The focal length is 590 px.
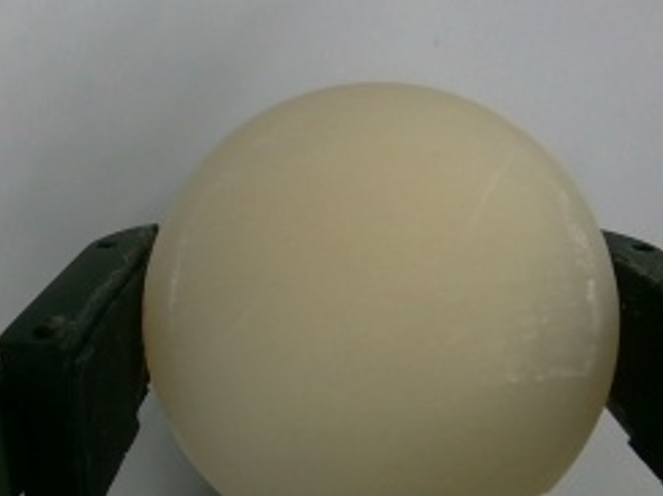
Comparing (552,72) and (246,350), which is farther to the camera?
(552,72)

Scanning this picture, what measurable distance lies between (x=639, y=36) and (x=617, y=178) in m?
0.041

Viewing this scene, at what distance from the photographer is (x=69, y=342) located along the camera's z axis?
0.215 feet

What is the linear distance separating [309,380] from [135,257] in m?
0.031

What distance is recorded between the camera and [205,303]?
77mm

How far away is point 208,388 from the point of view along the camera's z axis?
77 millimetres

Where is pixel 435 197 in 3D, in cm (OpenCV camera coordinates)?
(1.3, -0.6, 7.6)

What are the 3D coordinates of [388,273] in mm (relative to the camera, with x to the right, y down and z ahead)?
(7, 3, 74)

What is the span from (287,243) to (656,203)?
11.1cm

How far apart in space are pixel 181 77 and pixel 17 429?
9.6 centimetres

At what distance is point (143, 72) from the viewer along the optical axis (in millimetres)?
139

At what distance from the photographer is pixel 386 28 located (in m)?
0.147

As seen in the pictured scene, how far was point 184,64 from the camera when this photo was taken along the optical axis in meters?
0.141

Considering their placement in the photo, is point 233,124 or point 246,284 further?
point 233,124

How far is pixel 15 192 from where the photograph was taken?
0.132 m

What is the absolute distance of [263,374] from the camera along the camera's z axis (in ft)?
0.247

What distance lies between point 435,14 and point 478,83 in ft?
0.069

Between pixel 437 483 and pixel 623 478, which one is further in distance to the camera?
pixel 623 478

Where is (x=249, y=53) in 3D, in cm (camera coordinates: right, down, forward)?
(-2.0, -4.8, 14.3)

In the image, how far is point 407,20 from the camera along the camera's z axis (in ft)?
0.487
